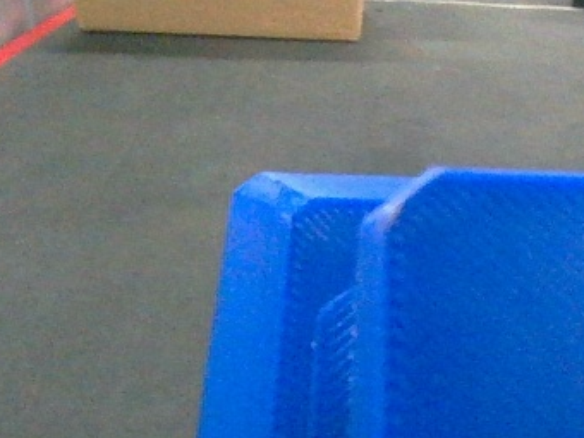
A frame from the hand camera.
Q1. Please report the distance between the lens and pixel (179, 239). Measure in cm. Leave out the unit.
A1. 58.4

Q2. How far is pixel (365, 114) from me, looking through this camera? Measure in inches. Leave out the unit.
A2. 33.4

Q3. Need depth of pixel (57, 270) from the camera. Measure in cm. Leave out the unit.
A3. 54.7

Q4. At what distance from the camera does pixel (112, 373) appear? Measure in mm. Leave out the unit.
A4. 438

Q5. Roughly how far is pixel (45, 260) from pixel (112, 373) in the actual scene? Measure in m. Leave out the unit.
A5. 0.160

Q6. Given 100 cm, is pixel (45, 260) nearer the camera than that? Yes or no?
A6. yes

